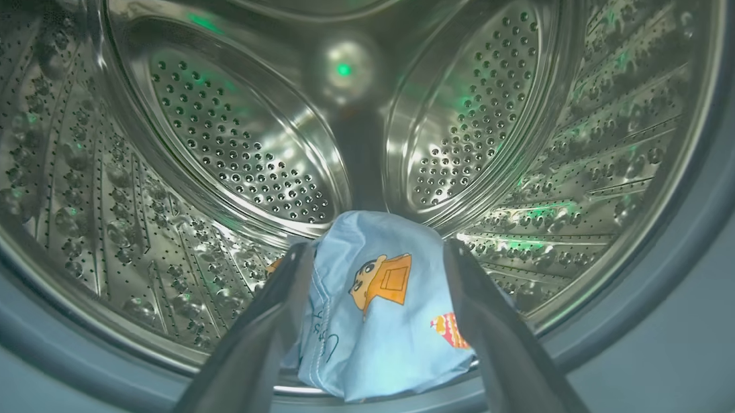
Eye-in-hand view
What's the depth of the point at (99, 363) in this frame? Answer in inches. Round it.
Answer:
7 inches
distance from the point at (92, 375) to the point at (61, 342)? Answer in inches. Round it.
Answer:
1 inch
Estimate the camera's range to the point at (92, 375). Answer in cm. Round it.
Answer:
18 centimeters
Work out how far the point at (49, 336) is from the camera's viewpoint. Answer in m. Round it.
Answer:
0.17 meters
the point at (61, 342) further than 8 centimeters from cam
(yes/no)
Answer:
yes
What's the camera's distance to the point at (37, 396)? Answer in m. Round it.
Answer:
0.15 meters
